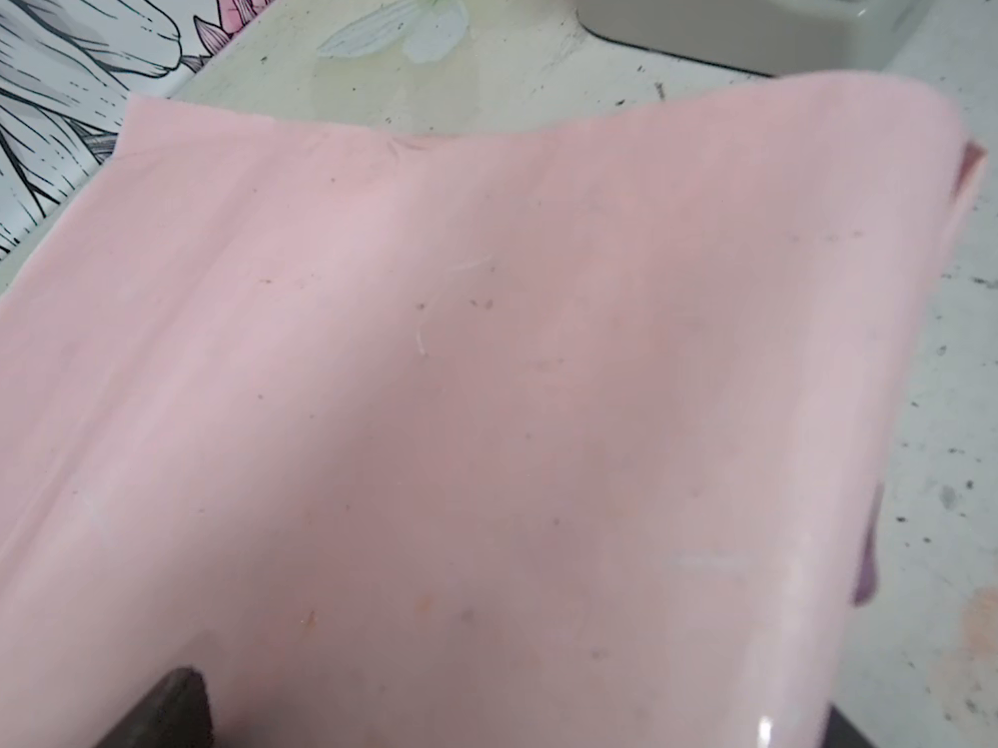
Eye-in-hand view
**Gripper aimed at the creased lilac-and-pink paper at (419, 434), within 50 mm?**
Yes

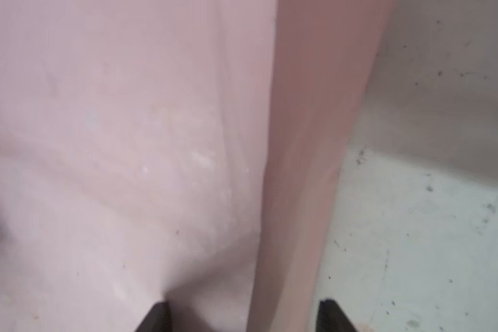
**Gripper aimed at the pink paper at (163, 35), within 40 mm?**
No

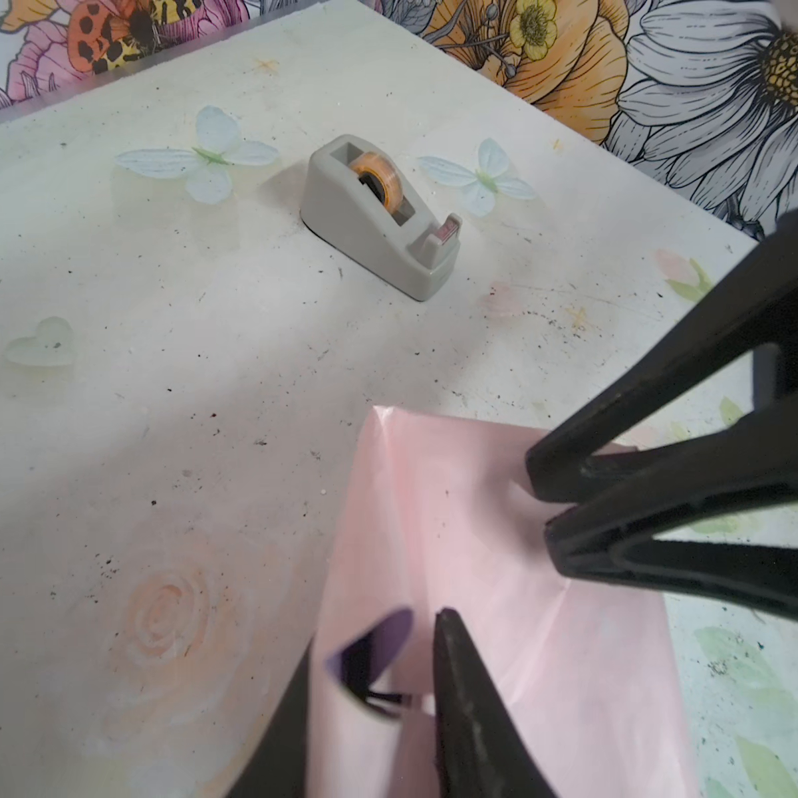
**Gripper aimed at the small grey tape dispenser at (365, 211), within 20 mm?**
No

